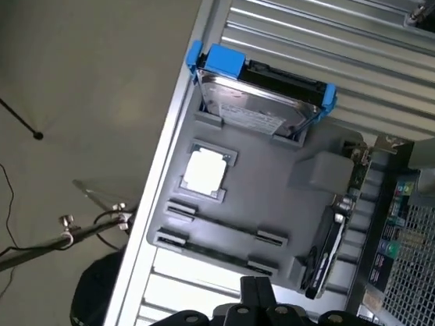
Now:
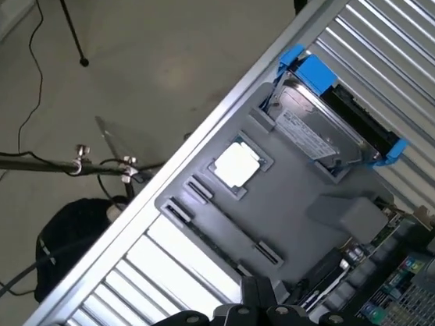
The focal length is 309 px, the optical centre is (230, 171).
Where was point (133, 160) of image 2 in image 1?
[122, 205]
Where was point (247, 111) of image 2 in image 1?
[192, 119]
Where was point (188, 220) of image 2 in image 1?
[183, 242]
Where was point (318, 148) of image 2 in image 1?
[267, 124]
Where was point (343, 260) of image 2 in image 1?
[337, 215]
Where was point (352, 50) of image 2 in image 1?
[263, 18]
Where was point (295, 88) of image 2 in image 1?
[213, 81]
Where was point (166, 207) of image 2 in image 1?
[158, 239]
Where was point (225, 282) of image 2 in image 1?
hidden
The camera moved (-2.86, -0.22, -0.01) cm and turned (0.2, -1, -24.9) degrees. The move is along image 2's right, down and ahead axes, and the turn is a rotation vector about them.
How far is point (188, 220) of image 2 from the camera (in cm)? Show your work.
Match in image 1: (183, 242)
Lens distortion: small
With the camera's turn undone = (183, 242) rotated by (-0.2, 1, 24.9) degrees = (163, 218)
Parallax in x = 163 - 188 = -25 px
Pixels from centre = 163 - 230 = -67 px
Depth = (focal length × move right - pixels from centre × move ahead) / parallax = (309 × (-2.86) - (-67) × (-0.01)) / (-25) = (-883.74 - 0.67) / (-25) = -884.41 / (-25) = 35.4 cm
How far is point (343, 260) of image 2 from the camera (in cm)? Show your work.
Match in image 1: (337, 215)
Lens distortion: small
With the camera's turn undone = (337, 215) rotated by (-0.2, 1, 24.9) degrees = (314, 259)
Parallax in x = 314 - 343 = -29 px
Pixels from centre = 314 - 230 = 84 px
Depth = (focal length × move right - pixels from centre × move ahead) / parallax = (309 × (-2.86) - 84 × (-0.01)) / (-29) = (-883.74 - (-0.84)) / (-29) = -882.9 / (-29) = 30.4 cm
